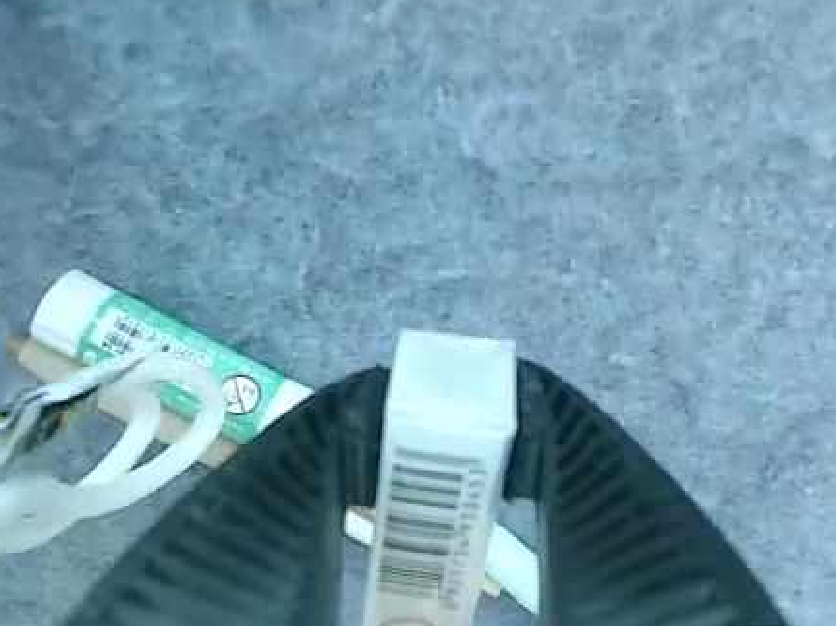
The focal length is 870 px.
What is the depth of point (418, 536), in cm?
12.2
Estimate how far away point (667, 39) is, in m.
0.198
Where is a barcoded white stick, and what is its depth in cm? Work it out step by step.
Position in the image: (431, 516)
Edges: (373, 509), (492, 523)
Apparent span = sqrt((492 - 373)^2 + (523 - 509)^2) = 120 px
Actual span: about 1.7 cm
Distance from the camera = focal length * actual span / apparent span = 870 * 1.7 / 120 = 12.3 cm
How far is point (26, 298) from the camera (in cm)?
22.9
